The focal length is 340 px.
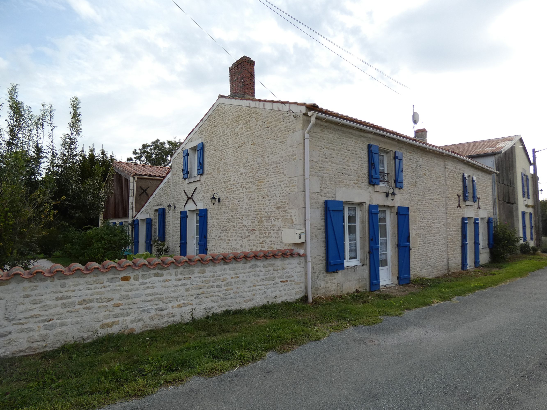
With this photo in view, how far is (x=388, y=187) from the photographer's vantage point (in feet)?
30.1

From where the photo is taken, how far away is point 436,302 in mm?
7349

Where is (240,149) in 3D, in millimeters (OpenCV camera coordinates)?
(-874, -1477, 9103)

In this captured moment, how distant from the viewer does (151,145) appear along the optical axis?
33.9 meters

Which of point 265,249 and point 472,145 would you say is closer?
point 265,249

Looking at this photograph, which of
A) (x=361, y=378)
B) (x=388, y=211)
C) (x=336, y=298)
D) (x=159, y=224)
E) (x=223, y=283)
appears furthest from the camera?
(x=159, y=224)

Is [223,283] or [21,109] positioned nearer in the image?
[223,283]

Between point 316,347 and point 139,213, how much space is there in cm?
1144

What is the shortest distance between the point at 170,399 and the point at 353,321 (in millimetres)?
3484

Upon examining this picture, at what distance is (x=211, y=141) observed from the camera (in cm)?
1038

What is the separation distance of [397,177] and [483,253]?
7.48 metres

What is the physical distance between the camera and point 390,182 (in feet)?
30.8

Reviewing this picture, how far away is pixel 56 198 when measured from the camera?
391 inches

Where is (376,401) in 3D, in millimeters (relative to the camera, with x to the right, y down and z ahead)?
(946, 1812, 3157)

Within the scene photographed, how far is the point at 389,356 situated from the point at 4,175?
7.14 meters

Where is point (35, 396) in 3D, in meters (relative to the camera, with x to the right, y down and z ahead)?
(-2.24, 1.80, 3.23)

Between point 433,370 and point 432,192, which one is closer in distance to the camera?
point 433,370

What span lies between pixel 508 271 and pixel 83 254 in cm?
1414

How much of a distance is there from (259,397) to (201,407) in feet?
1.77

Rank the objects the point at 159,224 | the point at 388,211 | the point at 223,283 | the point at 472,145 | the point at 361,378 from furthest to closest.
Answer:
the point at 472,145 → the point at 159,224 → the point at 388,211 → the point at 223,283 → the point at 361,378

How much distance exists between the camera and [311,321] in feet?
18.9

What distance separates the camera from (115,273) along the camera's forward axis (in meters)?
4.83

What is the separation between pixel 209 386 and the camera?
136 inches
